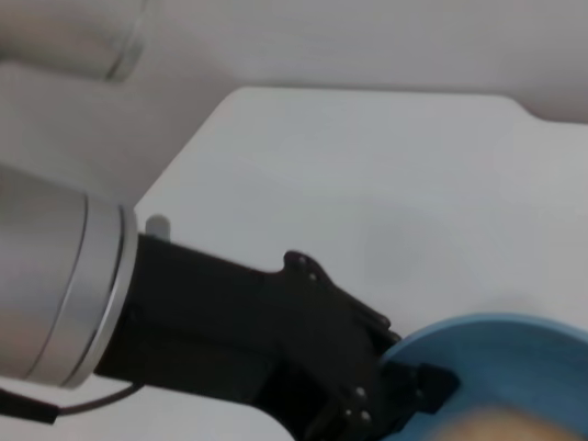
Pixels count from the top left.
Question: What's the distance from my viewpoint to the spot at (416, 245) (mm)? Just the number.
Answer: 495

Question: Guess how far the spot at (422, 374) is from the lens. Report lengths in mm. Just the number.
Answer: 300

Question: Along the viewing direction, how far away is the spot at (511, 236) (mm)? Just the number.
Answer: 457

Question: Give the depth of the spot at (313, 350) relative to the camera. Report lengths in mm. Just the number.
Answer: 262

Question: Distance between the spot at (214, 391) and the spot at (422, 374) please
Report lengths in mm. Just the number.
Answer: 98

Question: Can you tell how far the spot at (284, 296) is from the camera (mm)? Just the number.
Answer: 270

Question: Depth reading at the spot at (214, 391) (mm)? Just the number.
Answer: 259

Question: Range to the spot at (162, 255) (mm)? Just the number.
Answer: 249

